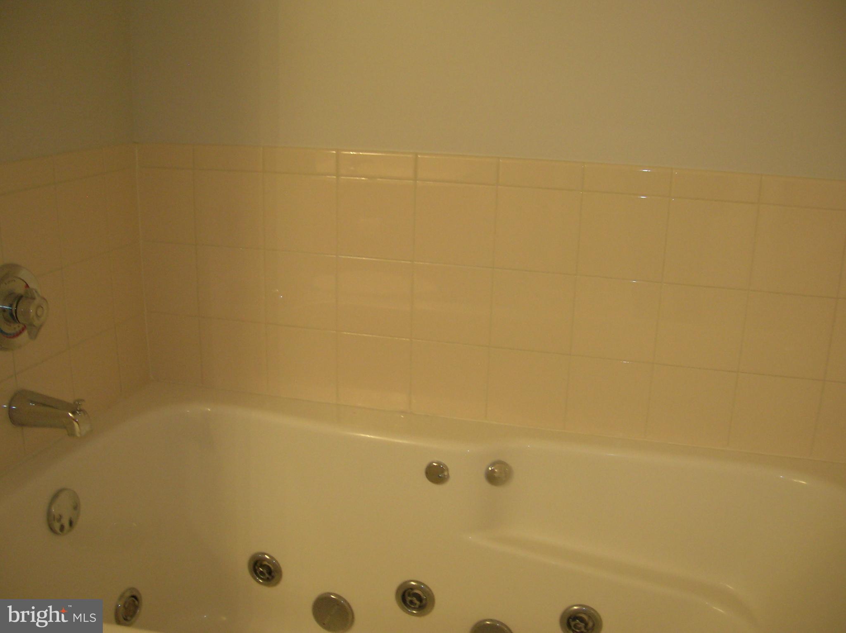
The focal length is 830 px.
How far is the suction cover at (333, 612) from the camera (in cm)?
164.1
